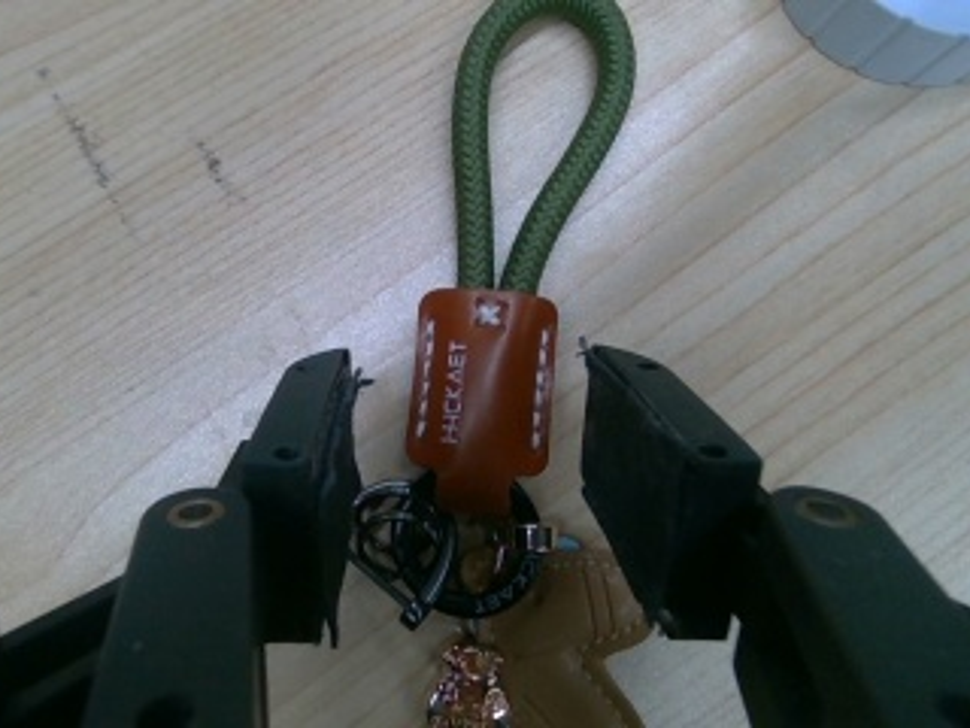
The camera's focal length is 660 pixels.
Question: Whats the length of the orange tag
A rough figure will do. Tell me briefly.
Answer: Around 4 cm, longest side.

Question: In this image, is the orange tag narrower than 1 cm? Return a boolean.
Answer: False

